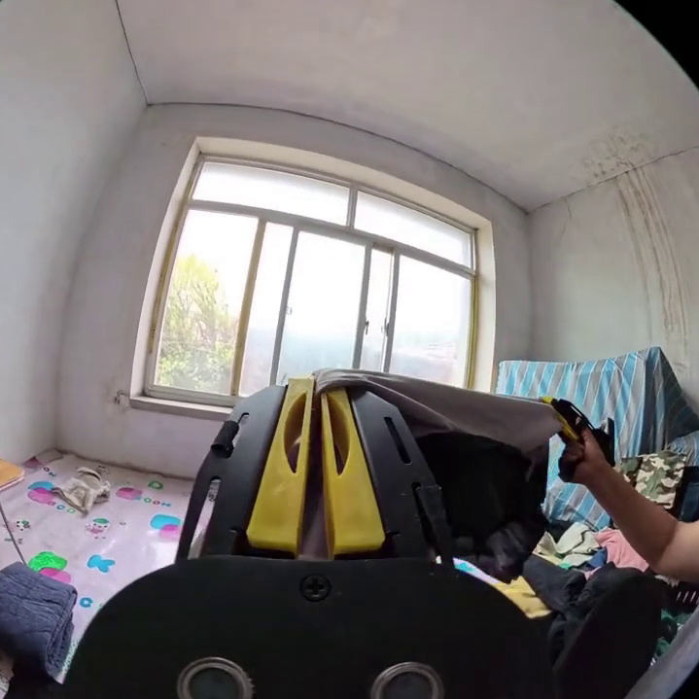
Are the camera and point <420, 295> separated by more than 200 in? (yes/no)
no
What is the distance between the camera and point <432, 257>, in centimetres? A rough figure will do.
240 cm
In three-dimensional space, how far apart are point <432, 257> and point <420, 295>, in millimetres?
369 mm
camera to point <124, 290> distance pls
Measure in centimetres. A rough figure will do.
139 cm
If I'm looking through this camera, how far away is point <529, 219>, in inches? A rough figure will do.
105 in
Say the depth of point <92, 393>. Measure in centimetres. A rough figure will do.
132 cm
